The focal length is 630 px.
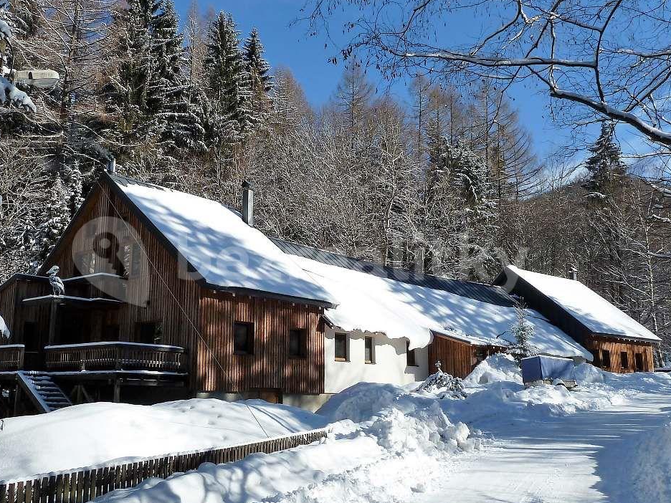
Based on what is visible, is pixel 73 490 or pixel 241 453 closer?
pixel 73 490

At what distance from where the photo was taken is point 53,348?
796 inches

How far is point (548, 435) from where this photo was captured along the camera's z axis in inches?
578

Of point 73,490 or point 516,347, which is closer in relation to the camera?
point 73,490

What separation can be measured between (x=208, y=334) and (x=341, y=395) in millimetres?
4997

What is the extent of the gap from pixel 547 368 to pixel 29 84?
23.0m

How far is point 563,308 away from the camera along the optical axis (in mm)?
41001

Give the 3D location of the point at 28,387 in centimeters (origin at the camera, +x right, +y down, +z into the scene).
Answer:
(-945, 418, 1879)

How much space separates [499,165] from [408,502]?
142 feet

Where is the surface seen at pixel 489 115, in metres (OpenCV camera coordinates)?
(1.65, -1.45, 6.86)

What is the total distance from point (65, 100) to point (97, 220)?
1293 cm

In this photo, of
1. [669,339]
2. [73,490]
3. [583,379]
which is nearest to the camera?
[73,490]

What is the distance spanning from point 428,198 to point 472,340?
19.5 m

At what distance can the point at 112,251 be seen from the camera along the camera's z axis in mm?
23355

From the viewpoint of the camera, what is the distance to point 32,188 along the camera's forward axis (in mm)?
31587

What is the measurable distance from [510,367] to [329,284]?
8.30m

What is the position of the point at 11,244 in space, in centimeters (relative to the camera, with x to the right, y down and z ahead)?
(-1644, -35, 3102)

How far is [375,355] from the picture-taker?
86.8ft

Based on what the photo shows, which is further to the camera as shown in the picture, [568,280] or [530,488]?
[568,280]

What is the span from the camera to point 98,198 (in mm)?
23832

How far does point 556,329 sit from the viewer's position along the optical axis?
4025cm

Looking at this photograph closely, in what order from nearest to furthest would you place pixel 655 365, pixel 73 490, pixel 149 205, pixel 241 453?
pixel 73 490, pixel 241 453, pixel 149 205, pixel 655 365

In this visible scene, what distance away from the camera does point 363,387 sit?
21028mm
